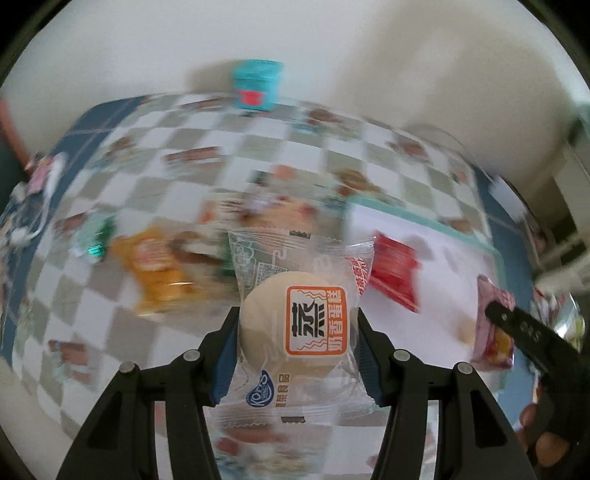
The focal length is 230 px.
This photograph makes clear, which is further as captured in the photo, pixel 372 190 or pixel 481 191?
pixel 481 191

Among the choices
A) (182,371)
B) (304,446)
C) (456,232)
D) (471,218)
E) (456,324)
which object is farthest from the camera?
(471,218)

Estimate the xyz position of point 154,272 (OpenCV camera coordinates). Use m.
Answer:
(-0.131, 0.028, 0.182)

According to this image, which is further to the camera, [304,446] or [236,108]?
[236,108]

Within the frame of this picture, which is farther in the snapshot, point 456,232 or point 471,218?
point 471,218

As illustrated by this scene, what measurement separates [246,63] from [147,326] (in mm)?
449

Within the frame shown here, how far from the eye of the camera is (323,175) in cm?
32.1

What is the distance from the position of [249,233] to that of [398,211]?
0.22 metres

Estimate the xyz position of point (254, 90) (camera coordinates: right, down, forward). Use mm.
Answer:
(-72, -270, 342)

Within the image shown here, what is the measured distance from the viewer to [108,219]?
220 mm

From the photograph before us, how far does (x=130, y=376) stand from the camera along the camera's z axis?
0.05 meters

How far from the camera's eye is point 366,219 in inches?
11.29

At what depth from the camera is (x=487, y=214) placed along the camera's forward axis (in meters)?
0.35

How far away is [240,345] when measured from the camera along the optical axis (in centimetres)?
9.6

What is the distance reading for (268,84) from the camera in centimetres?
33.0

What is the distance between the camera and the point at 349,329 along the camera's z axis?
0.09 metres

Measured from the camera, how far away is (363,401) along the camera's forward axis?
80 mm

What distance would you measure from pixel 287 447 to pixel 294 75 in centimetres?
58.4

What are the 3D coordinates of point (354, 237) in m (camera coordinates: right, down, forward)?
(0.073, -0.004, 0.272)

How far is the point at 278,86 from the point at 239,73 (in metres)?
0.11

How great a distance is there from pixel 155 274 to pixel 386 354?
19.8cm

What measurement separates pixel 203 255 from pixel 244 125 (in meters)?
0.25

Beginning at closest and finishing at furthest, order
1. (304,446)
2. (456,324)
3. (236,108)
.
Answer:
(304,446) → (456,324) → (236,108)
